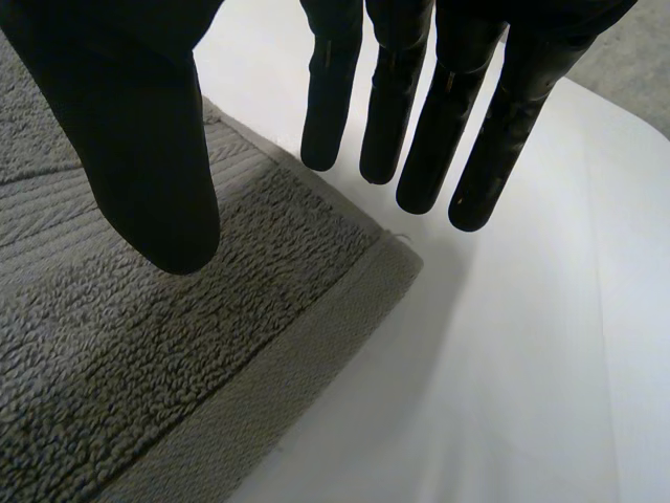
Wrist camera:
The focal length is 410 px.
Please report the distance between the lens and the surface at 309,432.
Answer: 4.3 inches
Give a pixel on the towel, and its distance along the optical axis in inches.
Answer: 127,347, 4.4 inches
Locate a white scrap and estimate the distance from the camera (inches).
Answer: The camera can't see the white scrap from here.
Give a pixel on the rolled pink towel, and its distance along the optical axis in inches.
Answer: I can't spot any rolled pink towel.
